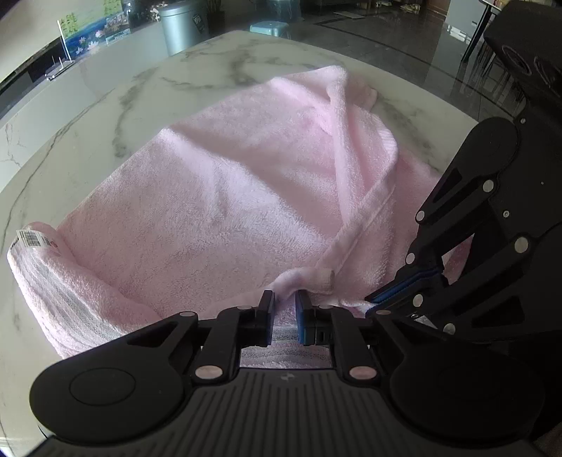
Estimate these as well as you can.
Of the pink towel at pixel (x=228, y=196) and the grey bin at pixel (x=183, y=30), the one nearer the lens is the pink towel.
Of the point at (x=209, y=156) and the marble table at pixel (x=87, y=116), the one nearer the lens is the point at (x=209, y=156).
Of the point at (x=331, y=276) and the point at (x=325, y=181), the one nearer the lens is the point at (x=331, y=276).
